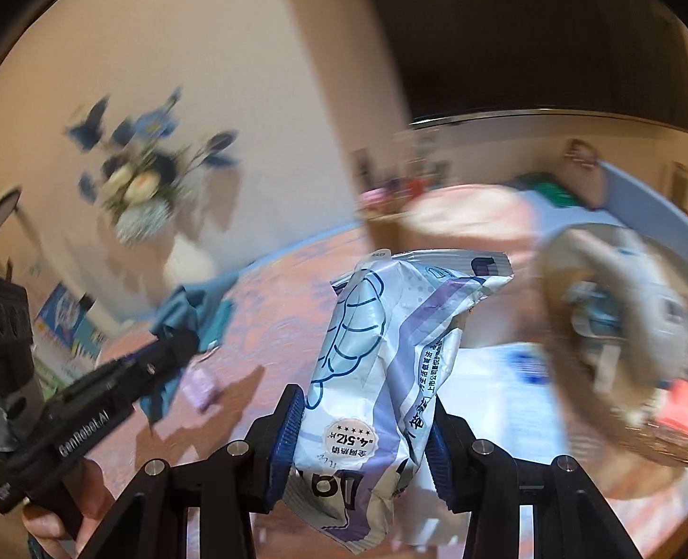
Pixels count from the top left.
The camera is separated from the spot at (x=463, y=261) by 10 cm.
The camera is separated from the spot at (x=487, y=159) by 46 cm.
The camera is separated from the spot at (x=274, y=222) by 50 cm.
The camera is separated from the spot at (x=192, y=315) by 16 cm.
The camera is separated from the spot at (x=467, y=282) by 9 cm.
